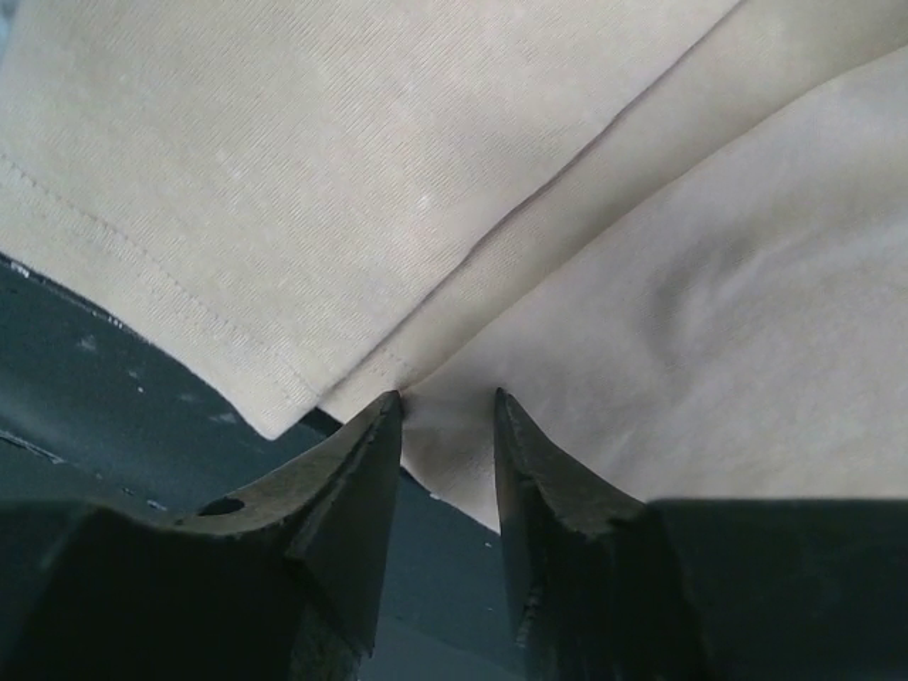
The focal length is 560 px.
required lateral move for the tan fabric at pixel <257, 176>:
left
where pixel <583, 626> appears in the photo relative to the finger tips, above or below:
below
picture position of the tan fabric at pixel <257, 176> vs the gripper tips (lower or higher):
higher
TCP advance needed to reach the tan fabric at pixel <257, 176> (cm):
2.7
